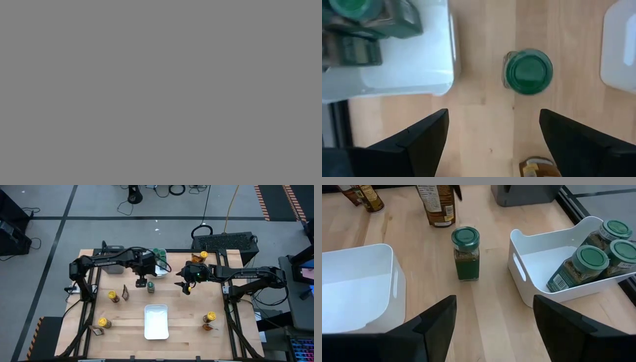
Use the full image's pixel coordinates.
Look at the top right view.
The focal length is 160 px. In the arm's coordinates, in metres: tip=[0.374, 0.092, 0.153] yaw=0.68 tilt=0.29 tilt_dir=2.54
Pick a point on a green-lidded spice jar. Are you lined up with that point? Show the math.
Green-lidded spice jar: at (528, 71)
Going straight down, the gripper lands at: (494, 94)
Gap right in the image ≈ 0.032 m
Gap up in the image ≈ 0.033 m
Image right, in the arm's axes = (cos(yaw), sin(yaw)) = (cos(0.68), sin(0.68)) = (0.778, 0.629)
Image up, in the arm's axes = (-sin(yaw), cos(yaw)) = (-0.629, 0.778)
Move = gap right × image right + gap up × image up = 0.032 × (0.778, 0.629) + 0.033 × (-0.629, 0.778) = (0.004, 0.046) m
Goal = tip + move = (0.374, 0.092) + (0.004, 0.046) = (0.378, 0.138) m
Distance to move = √(0.004² + 0.046²) = 0.046 m
Lined up (within 0.02 m)? 0.046 ≥ 0.02, so no
